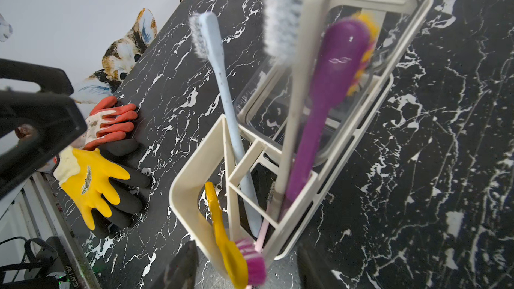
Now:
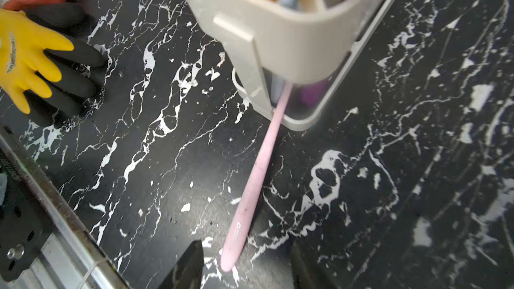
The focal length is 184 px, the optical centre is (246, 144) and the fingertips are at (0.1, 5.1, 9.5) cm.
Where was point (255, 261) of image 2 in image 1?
out of view
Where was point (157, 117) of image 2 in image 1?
[188, 231]
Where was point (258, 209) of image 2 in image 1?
out of view
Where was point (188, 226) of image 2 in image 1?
out of view
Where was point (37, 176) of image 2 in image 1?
[91, 282]
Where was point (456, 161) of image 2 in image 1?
[448, 287]
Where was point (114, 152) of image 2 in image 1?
[153, 263]
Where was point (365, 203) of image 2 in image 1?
out of view
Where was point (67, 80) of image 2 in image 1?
[123, 202]
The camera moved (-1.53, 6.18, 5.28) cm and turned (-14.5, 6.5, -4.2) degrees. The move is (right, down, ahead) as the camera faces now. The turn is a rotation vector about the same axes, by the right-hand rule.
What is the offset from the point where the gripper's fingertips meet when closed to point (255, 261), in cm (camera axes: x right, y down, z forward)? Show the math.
In image 1: out of view, so can't triangulate
Estimated depth: about 14.6 cm
Right of the camera: about 0.7 cm
Down from the camera: about 8.7 cm
Offset = (right, down, depth) - fingertips = (0.7, 8.7, 14.6) - (0.1, 5.1, 9.5) = (0.6, 3.6, 5.1) cm
Is that point where the fingertips would close? no
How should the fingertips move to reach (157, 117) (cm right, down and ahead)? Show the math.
In image 1: (188, 231)
Lens distortion: small, but non-square pixels can throw off triangulation
Estimated depth: about 18.7 cm
Right of the camera: about -9.1 cm
Down from the camera: about -2.6 cm
Offset = (right, down, depth) - fingertips = (-9.1, -2.6, 18.7) - (0.1, 5.1, 9.5) = (-9.2, -7.7, 9.2) cm
Is that point where the fingertips would close? no
